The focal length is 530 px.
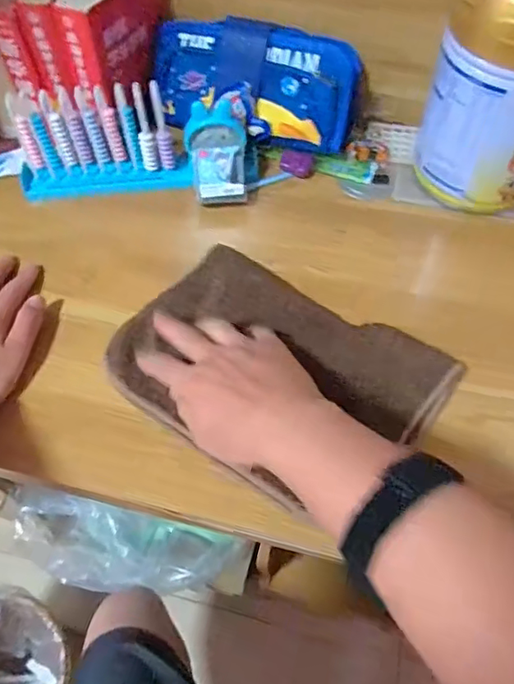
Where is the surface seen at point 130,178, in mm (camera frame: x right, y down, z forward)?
(-132, -171, 555)

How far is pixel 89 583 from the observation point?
2.412ft

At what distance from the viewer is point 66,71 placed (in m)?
0.51

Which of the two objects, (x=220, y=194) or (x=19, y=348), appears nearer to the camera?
(x=19, y=348)

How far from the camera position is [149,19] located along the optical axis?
541 millimetres

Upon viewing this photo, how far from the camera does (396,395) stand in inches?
16.11

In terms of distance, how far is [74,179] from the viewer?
0.56m

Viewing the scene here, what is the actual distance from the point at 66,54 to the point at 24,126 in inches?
3.06

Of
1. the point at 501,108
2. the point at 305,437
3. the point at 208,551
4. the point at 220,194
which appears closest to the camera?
the point at 305,437

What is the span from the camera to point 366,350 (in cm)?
42.1

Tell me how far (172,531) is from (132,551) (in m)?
0.06

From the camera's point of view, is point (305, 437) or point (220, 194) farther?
point (220, 194)

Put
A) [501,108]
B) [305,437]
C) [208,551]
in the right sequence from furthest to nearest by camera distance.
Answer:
[208,551] → [501,108] → [305,437]

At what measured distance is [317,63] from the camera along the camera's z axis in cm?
50.6

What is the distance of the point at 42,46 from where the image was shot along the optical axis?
19.78 inches

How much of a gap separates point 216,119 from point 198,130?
0.068 feet

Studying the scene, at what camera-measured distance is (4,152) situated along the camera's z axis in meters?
0.59

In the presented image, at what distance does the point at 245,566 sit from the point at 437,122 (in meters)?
0.64

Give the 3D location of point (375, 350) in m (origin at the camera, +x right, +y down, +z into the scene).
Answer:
(0.094, 0.007, 0.421)

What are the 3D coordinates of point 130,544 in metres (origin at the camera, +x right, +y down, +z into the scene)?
(-0.172, 0.276, 0.725)

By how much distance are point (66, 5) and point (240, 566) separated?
2.355 ft

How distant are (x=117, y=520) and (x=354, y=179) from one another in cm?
53.0

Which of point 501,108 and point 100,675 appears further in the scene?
point 100,675
